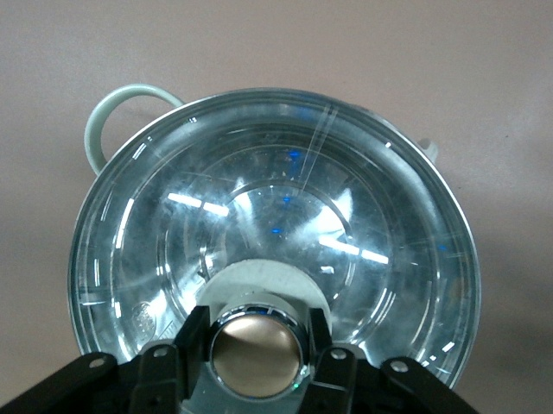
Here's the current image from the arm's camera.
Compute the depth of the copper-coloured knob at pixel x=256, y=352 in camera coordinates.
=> 13.3 cm
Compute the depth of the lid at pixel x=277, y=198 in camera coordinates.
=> 21.1 cm
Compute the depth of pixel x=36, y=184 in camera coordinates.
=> 33.4 cm
